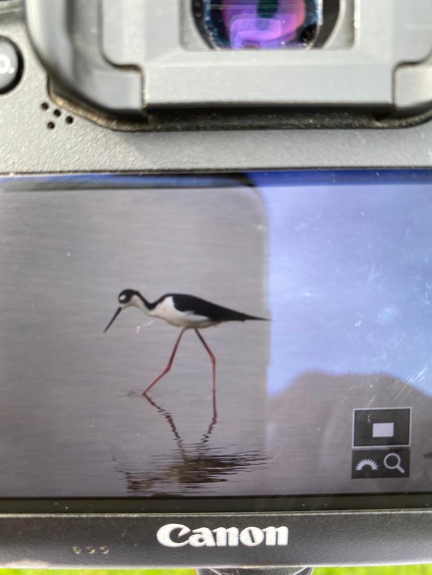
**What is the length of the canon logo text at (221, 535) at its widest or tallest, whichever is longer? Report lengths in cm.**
About 1.8 centimetres.

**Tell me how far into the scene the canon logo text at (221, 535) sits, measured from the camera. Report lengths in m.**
About 0.111 metres.

